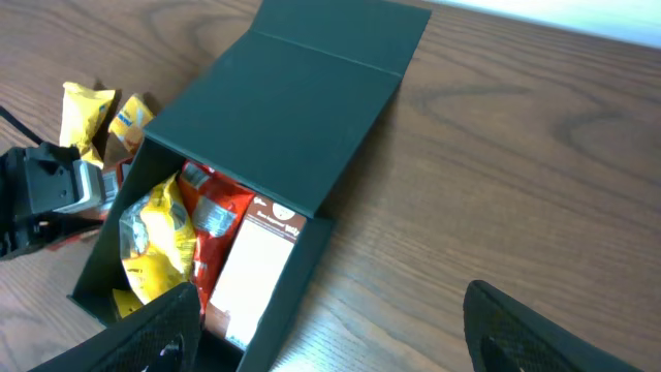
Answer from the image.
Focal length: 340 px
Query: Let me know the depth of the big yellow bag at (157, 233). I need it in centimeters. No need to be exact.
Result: 32 cm
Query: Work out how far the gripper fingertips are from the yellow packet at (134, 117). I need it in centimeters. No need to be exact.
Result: 41 cm
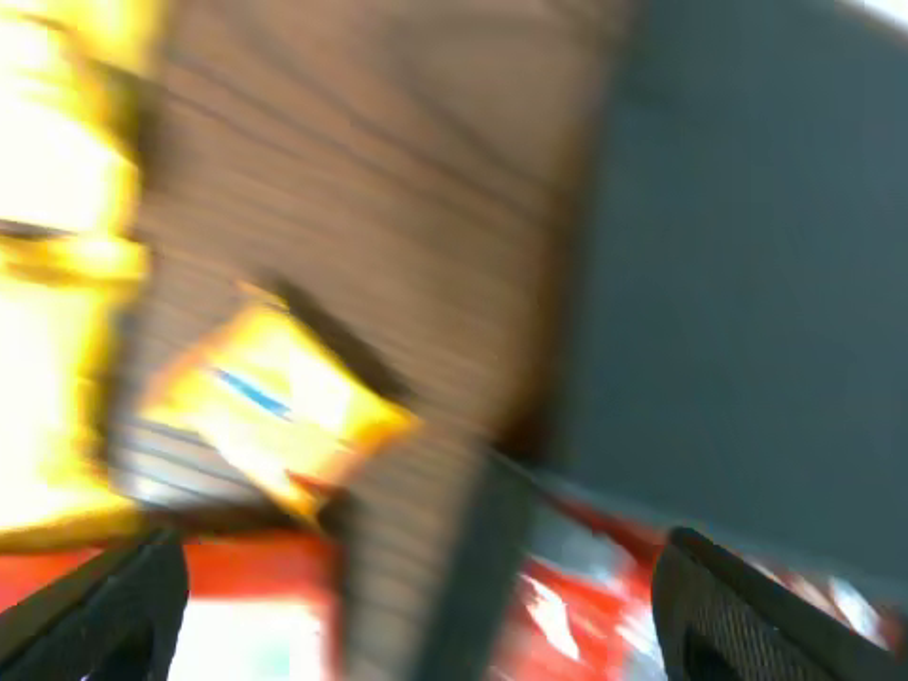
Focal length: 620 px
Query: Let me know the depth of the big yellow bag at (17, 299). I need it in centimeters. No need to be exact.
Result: 20 cm
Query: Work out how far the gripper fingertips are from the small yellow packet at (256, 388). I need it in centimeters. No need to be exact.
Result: 14 cm
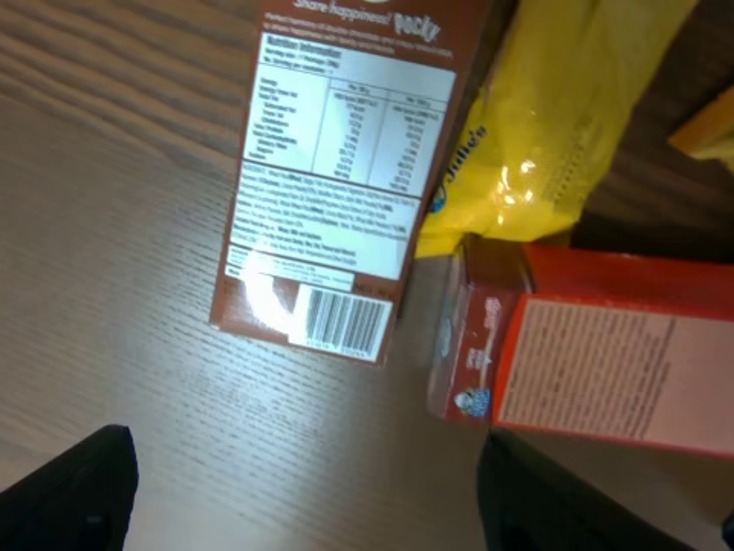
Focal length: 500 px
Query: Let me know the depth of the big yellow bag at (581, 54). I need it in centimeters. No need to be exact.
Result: 16 cm
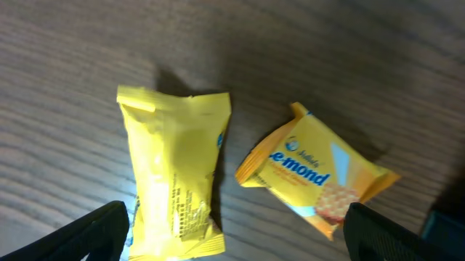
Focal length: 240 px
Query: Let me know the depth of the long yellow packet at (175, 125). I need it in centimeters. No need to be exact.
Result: 13 cm
